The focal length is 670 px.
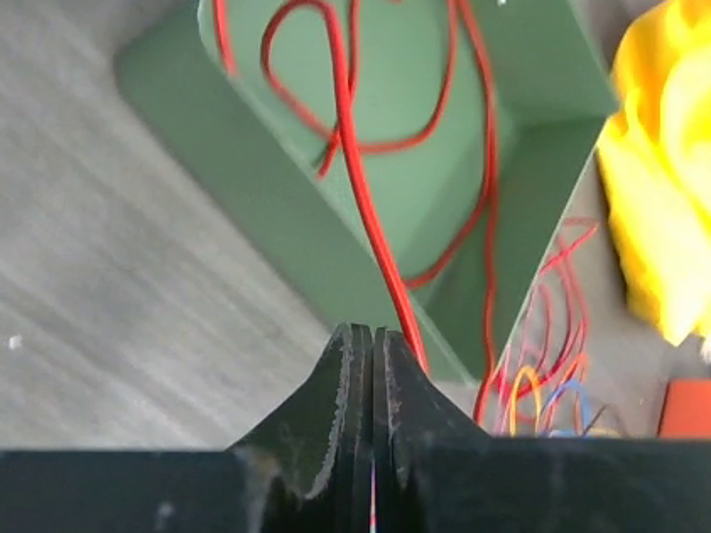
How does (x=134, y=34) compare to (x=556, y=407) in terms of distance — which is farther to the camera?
(x=556, y=407)

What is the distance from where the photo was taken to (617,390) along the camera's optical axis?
0.48 metres

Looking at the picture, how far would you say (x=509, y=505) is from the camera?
0.03 meters

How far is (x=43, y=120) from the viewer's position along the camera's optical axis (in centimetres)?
21.3

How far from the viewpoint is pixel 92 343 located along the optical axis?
219 millimetres

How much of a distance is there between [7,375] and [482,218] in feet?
0.80

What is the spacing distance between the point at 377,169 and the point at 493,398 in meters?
0.15

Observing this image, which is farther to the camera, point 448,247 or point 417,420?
point 448,247

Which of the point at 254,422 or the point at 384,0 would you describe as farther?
the point at 384,0

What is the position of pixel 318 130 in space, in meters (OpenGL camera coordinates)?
(-0.016, 0.060, -0.292)

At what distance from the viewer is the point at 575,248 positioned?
17.76 inches

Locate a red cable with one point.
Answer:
[350, 137]

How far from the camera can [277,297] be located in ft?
0.89

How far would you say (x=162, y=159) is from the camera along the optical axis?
241 millimetres

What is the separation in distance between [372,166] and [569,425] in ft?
0.76

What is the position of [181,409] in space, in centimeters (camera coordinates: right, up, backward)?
(-6.2, -5.1, -23.9)

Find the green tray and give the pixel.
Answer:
(291, 221)

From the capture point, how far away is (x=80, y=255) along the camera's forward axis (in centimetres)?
21.9

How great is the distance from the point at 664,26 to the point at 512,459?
0.48 meters
